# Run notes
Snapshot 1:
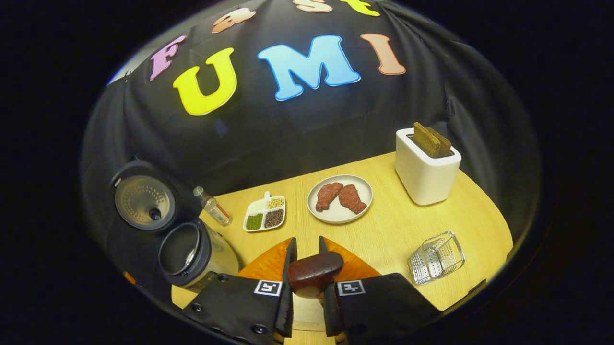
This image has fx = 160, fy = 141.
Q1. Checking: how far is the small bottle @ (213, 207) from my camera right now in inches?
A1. 18.5 in

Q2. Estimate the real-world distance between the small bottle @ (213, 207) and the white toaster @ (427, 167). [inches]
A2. 25.9 in

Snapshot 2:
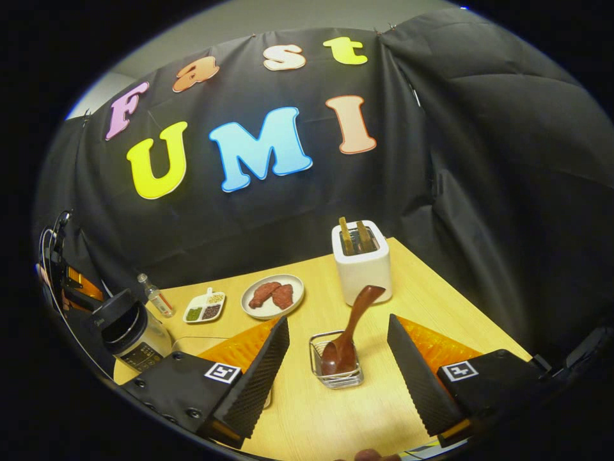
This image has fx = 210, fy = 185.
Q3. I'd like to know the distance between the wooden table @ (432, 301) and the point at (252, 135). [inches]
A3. 33.4 in

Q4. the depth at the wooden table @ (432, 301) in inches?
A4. 15.7 in

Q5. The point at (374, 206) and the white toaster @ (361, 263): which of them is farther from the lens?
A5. the point at (374, 206)

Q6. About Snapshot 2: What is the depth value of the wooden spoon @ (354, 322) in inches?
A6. 10.9 in

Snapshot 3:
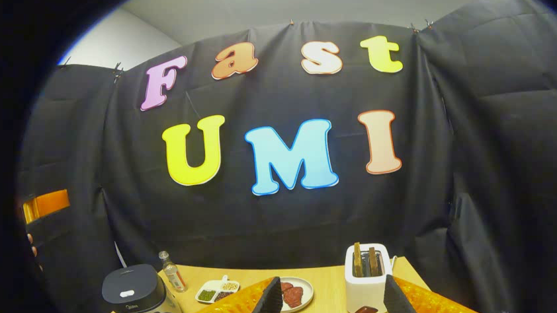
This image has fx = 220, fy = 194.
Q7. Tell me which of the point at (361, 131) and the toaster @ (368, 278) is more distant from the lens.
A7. the point at (361, 131)

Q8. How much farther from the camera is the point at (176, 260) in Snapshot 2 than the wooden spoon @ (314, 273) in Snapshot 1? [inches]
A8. 27.5 in

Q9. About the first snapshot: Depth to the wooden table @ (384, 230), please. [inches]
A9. 13.0 in

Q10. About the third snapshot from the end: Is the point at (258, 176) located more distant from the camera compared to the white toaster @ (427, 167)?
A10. yes

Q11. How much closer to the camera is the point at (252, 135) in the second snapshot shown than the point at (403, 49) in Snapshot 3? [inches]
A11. 8.5 in

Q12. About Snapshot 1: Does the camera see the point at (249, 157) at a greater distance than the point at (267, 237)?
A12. yes

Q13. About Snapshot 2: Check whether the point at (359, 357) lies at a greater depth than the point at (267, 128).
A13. no

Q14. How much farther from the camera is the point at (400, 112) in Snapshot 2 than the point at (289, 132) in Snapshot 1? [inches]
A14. 5.5 in

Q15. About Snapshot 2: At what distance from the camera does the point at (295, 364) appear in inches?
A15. 13.3 in

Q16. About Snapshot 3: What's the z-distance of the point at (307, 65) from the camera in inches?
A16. 36.0 in

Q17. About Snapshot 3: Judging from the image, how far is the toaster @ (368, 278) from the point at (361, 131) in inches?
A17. 27.0 in

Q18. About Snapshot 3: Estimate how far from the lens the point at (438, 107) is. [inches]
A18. 31.1 in

